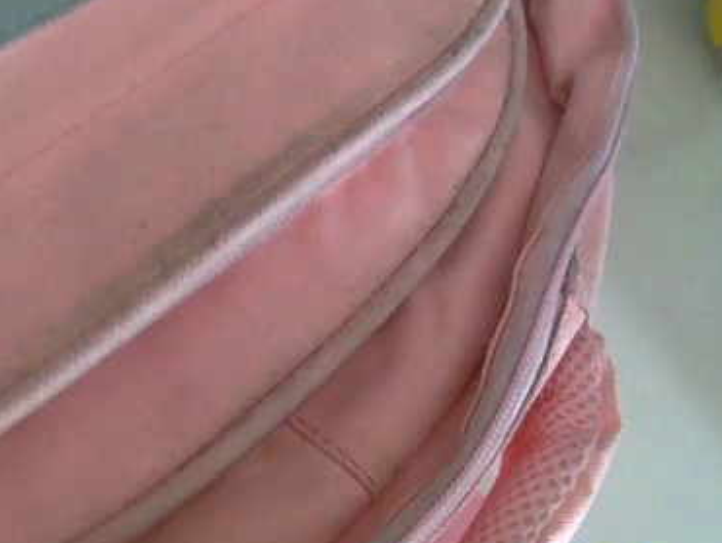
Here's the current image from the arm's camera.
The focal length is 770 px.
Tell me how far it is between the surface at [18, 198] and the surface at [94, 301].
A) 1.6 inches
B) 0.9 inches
B
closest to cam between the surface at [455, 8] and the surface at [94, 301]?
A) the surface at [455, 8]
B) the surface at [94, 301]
B
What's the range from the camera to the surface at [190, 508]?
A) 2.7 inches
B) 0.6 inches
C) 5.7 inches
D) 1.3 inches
C
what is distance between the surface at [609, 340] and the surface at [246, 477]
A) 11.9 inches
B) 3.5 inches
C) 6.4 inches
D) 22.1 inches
C
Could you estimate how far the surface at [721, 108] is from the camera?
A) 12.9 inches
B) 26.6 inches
A
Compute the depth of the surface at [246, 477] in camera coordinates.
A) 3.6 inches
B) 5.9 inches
B
